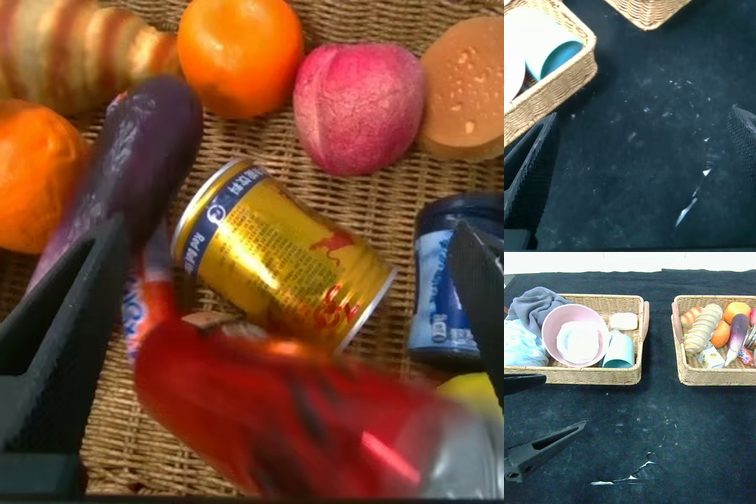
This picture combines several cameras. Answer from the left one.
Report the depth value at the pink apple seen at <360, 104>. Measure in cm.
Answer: 22.3 cm
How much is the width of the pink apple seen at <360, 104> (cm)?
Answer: 6.6 cm
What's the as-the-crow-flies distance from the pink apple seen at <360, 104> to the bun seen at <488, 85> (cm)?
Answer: 7.6 cm
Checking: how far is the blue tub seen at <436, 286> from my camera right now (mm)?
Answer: 219 mm
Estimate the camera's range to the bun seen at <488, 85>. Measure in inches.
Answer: 9.5 in
